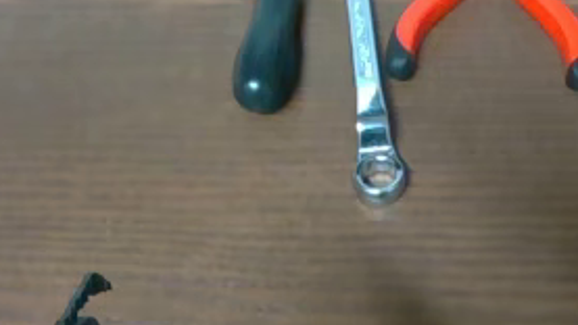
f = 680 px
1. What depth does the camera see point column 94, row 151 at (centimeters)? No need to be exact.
28 cm or so.
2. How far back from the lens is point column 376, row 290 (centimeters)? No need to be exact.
Looks like 23 cm.
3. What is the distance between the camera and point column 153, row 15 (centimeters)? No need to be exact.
Close to 32 cm.
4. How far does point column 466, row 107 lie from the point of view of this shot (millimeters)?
About 261 mm.
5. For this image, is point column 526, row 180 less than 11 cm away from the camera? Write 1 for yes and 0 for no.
0
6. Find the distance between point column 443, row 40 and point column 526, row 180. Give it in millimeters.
roughly 78 mm
